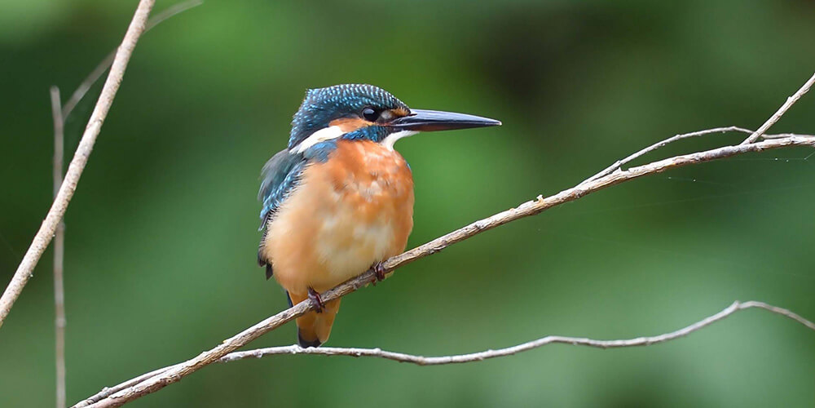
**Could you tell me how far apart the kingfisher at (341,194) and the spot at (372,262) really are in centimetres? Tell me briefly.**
It's about 2.9 cm.

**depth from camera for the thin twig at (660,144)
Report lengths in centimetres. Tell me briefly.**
39.6 cm.

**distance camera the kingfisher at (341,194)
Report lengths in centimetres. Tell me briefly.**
Looks like 47.6 cm.

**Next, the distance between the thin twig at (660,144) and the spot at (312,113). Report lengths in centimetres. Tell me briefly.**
17.1 cm or so.

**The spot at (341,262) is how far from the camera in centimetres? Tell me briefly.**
It's roughly 48.0 cm from the lens.

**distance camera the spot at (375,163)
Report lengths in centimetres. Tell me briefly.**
I'd say 48.4 cm.

